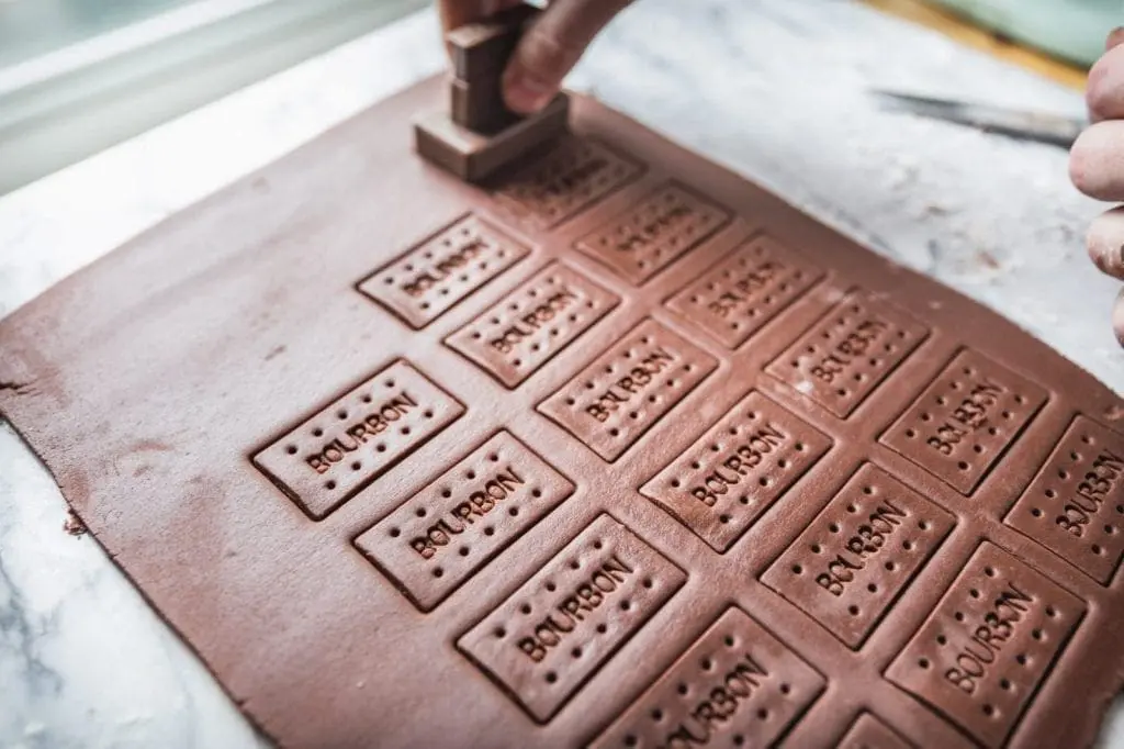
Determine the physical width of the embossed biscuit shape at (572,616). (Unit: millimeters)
32

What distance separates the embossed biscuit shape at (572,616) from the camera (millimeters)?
429

